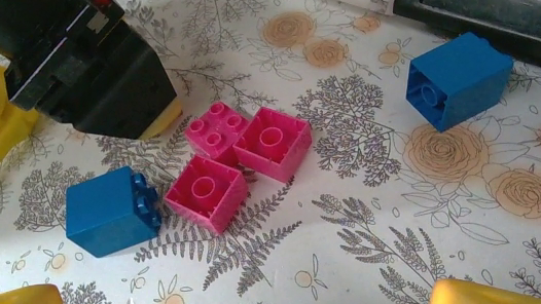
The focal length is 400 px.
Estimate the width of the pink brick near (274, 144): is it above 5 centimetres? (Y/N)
N
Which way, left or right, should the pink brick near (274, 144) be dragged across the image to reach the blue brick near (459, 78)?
right
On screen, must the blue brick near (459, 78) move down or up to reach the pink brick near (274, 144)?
down
